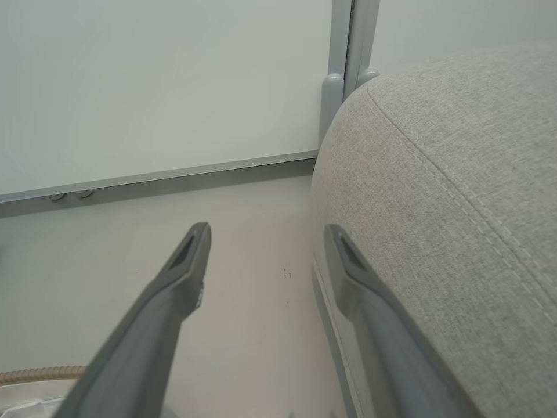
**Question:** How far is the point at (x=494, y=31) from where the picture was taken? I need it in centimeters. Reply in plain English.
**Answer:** The distance between the lens and the point at (x=494, y=31) is 51.5 cm.

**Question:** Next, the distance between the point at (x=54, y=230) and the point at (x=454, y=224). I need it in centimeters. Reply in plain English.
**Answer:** A string stretched from the point at (x=54, y=230) to the point at (x=454, y=224) would measure 73.1 cm.

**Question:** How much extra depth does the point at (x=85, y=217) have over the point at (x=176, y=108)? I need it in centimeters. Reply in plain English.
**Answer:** Seen from the camera, the point at (x=85, y=217) lies further off than the point at (x=176, y=108) by about 10.6 cm.

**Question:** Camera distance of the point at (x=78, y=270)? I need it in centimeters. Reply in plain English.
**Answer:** The picture puts the point at (x=78, y=270) at a depth of 51.3 cm.

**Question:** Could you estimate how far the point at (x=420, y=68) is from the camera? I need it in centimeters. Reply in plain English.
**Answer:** Relative to the camera, the point at (x=420, y=68) sits at a depth of 25.3 cm.

